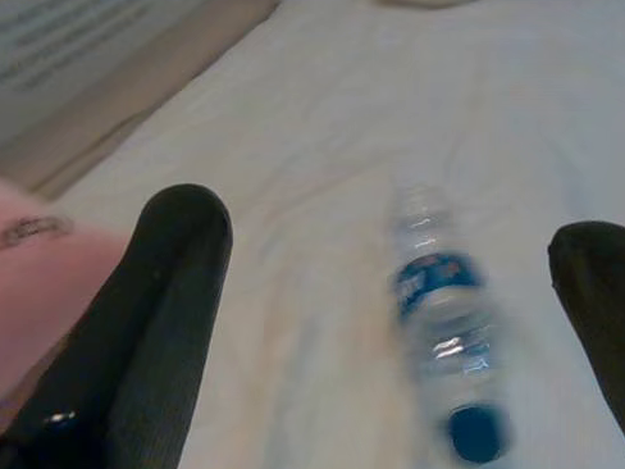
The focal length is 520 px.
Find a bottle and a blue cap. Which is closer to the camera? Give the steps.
Bottle: pixel (443, 299), depth ≈ 29.7 cm
Blue cap: pixel (475, 427), depth ≈ 24.9 cm
Compare the depths: 24.9 < 29.7
Closer: blue cap
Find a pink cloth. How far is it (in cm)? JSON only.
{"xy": [19, 271], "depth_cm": 32.0}
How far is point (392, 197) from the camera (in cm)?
46.2
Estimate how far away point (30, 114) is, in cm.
58.5
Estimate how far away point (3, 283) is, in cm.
31.1
